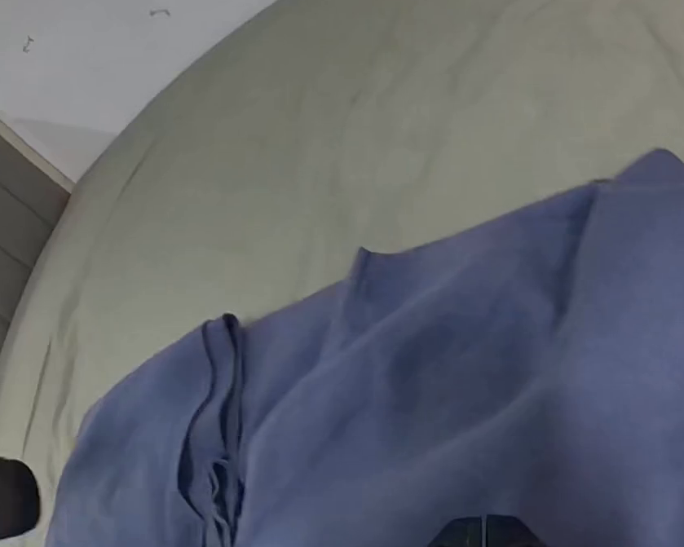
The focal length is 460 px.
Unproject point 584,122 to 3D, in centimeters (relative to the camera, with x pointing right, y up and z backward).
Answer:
(12.2, 8.4, -21.5)

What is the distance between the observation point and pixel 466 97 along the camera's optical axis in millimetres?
285

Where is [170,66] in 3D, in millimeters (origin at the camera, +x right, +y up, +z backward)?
(-464, 526, -1104)

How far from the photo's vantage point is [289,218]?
0.323 metres

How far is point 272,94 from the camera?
50.8cm

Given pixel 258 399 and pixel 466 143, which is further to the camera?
pixel 466 143

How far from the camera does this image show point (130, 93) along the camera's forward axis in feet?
3.764

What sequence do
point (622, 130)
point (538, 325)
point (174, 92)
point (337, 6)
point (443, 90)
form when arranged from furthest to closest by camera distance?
point (174, 92), point (337, 6), point (443, 90), point (622, 130), point (538, 325)

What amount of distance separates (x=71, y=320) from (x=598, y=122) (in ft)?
1.993

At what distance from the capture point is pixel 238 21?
1.027 m

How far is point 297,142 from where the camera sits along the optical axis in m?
0.388

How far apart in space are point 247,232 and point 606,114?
0.837ft

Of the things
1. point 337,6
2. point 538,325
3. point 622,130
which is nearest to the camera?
point 538,325

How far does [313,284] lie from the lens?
266 millimetres

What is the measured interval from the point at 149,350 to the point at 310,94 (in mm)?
272

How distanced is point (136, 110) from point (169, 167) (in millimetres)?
751

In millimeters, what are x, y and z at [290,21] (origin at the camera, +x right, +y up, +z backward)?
(-107, 415, -715)

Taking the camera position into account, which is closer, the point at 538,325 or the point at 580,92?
the point at 538,325

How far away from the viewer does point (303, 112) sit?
42.0cm

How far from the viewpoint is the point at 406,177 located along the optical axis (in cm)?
27.1

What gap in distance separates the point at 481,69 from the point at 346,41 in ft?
0.768

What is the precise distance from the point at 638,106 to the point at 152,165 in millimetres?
650

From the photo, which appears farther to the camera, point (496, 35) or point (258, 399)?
point (496, 35)
